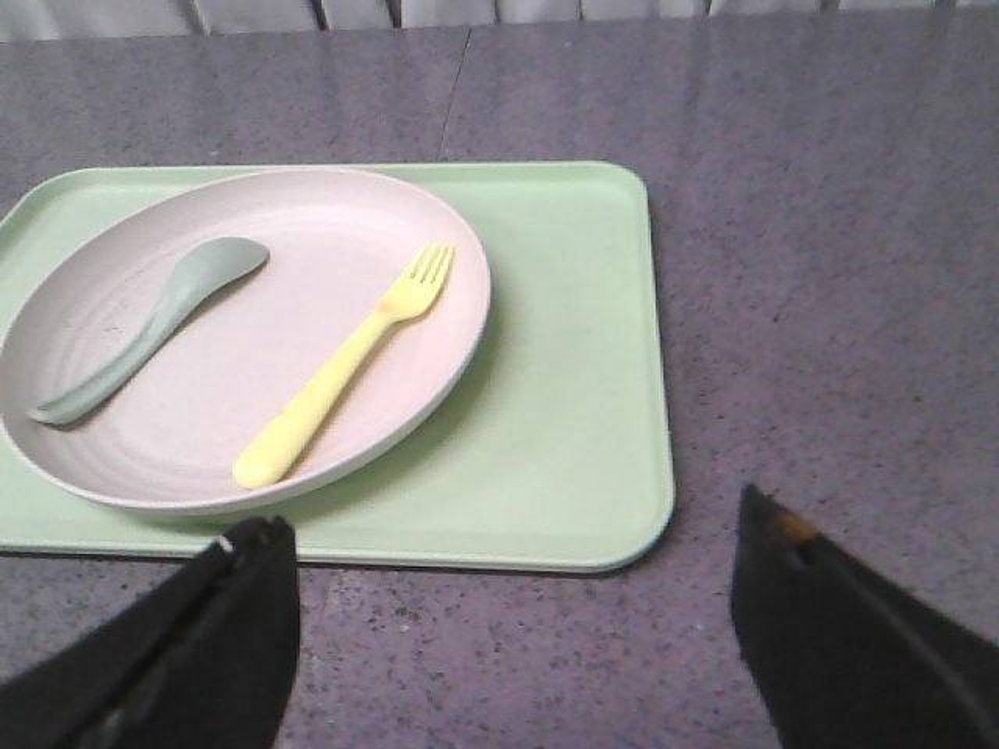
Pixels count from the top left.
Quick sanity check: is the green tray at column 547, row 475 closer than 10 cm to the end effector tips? No
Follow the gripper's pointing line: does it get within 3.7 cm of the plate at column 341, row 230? No
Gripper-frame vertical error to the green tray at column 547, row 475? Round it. Go 8 cm down.
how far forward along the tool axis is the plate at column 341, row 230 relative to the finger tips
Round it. Still 33 cm.
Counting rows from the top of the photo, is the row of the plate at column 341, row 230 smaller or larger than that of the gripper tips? The row number is smaller for the plate at column 341, row 230.
